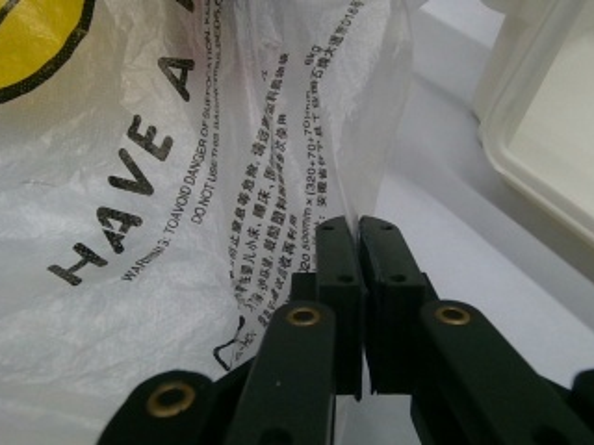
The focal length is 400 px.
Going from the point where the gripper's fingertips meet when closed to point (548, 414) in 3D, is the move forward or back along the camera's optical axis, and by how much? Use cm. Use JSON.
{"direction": "back", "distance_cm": 6.4}

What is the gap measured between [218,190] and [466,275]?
0.294ft

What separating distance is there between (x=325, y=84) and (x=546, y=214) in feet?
0.332

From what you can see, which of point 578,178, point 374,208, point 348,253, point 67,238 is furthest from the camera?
point 578,178

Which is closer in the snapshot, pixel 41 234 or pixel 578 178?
pixel 41 234

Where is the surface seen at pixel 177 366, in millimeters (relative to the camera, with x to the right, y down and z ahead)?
(-27, 33, 94)

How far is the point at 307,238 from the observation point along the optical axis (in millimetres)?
114

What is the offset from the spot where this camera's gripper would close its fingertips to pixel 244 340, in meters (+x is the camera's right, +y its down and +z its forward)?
(-0.028, 0.022, -0.014)

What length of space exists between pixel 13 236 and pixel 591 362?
175mm

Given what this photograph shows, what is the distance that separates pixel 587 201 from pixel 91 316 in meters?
0.184

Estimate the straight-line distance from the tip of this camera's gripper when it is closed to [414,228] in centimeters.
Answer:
4.4

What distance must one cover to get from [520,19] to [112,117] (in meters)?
0.154

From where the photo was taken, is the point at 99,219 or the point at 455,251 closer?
the point at 99,219

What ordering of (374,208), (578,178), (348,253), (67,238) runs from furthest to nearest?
(578,178)
(374,208)
(67,238)
(348,253)

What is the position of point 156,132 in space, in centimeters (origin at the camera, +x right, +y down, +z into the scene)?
(-5.3, -3.4, 15.6)

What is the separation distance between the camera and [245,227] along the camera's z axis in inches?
4.78

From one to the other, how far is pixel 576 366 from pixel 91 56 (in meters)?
0.218

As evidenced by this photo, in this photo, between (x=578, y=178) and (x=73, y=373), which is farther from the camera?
(x=578, y=178)

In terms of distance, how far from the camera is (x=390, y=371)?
0.076 m

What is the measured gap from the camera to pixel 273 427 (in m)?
0.049

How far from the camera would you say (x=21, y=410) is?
0.103 meters

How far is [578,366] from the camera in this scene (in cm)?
12.1

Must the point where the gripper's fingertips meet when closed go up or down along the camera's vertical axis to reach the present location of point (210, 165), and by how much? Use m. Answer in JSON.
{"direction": "up", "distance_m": 0.026}

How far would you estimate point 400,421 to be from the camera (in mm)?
109

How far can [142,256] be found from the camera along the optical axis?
11.4 cm

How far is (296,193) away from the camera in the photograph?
0.406ft

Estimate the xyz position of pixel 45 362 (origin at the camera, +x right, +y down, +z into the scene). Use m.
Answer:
(-0.056, 0.031, 0.093)
